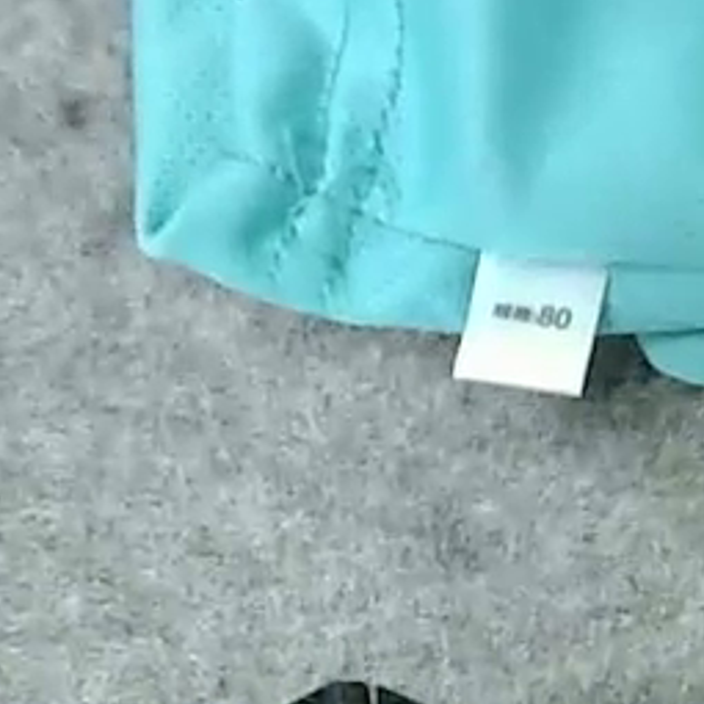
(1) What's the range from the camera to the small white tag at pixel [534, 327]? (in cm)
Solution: 13.8 centimeters
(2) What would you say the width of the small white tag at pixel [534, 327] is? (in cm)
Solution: 1.4 centimeters
